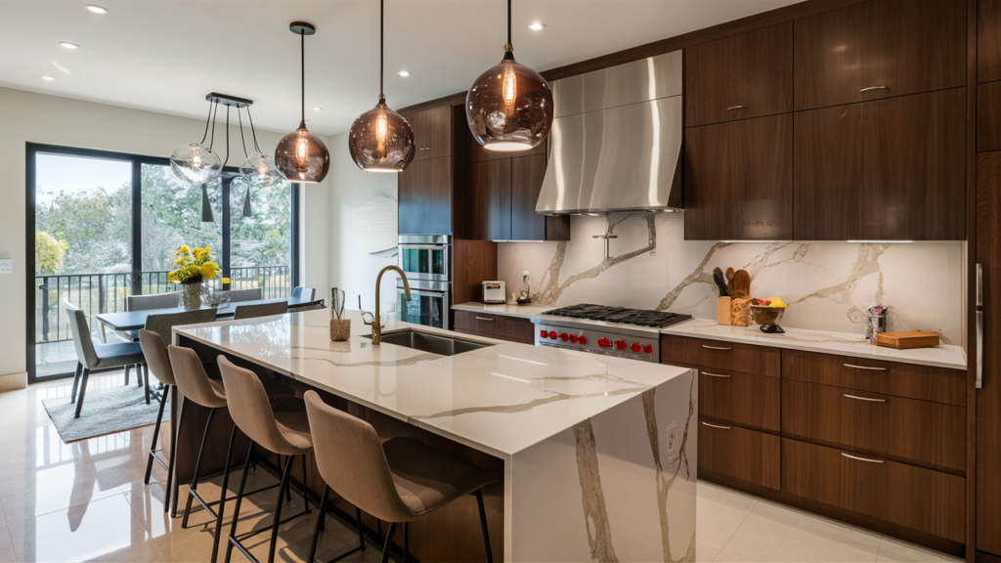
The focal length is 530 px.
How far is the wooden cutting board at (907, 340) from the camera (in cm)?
251.4
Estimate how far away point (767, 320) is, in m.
2.953
